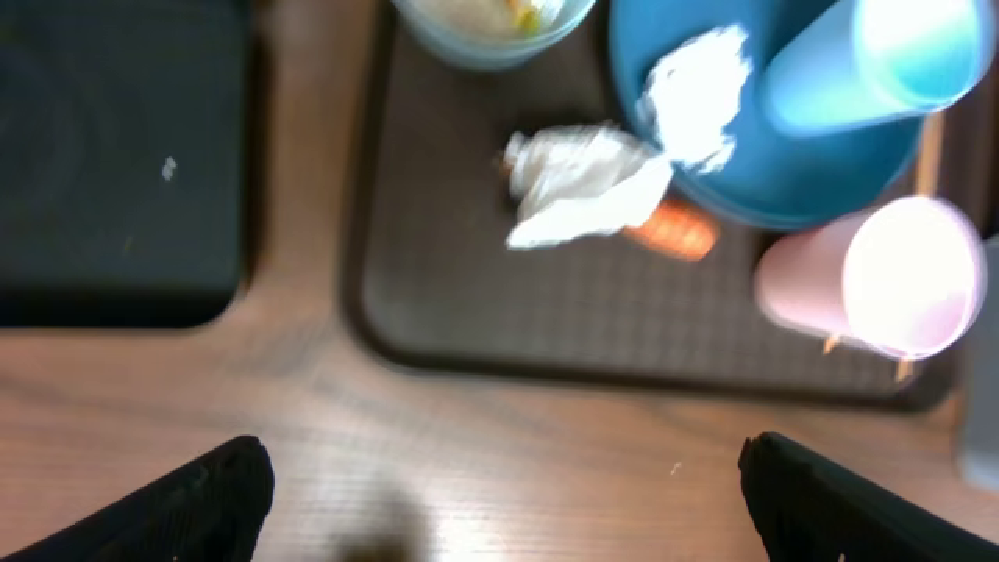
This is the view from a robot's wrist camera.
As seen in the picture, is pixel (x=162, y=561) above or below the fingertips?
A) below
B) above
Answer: A
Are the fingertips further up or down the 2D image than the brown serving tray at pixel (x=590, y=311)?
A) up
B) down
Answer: B
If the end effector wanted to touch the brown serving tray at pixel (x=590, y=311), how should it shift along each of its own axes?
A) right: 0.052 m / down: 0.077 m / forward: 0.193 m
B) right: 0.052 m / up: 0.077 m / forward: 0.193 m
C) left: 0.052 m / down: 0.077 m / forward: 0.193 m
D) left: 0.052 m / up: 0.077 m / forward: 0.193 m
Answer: A
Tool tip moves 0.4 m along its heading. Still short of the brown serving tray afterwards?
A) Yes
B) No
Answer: B
